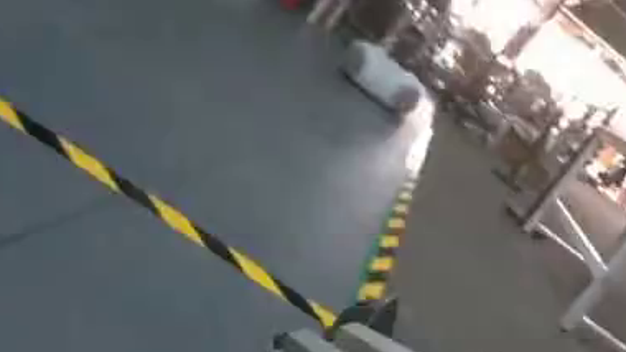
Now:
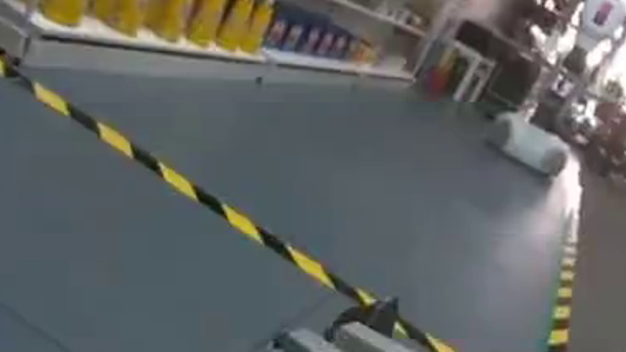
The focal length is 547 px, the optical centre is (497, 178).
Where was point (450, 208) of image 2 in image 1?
[282, 127]
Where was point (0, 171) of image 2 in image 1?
out of view
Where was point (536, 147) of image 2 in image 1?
[388, 81]
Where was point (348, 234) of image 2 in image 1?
[147, 135]
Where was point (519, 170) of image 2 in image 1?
[367, 102]
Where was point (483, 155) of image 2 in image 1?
[331, 82]
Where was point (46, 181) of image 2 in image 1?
out of view
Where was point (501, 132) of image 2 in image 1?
[354, 60]
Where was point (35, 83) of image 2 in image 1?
out of view
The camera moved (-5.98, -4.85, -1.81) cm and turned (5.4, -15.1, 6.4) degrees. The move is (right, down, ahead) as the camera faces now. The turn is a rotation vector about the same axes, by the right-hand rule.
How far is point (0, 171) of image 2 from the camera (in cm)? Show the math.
Match in image 1: out of view, so can't triangulate
Depth by eye ≈ 89.6 cm
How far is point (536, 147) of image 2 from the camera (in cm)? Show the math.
Match in image 1: (388, 81)
Lens distortion: small
Corrected for the turn = (388, 81) rotated by (-5.4, 15.1, -6.4) degrees = (527, 139)
Shift in x = 527 − 536 = -9 px, too small to triangulate
Depth by eye ≈ 388.7 cm
